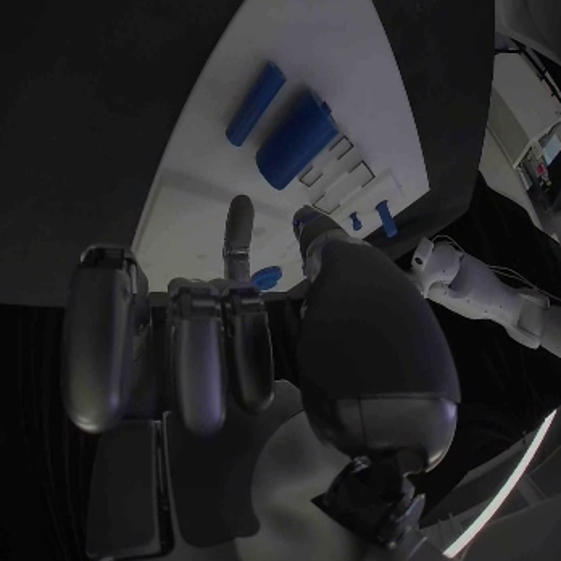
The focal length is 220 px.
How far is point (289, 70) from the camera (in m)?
0.122
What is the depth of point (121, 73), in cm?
9.1
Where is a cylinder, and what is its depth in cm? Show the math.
Position in the image: (310, 128)
Endpoints: (264, 178), (327, 107)
Span in the image = sqrt((327 - 264)^2 + (178 - 107)^2) = 95 px
True span: about 6.1 cm
Distance = focal length * true span / span in the image = 220 * 6.1 / 95 = 14.1 cm
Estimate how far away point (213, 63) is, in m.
0.106
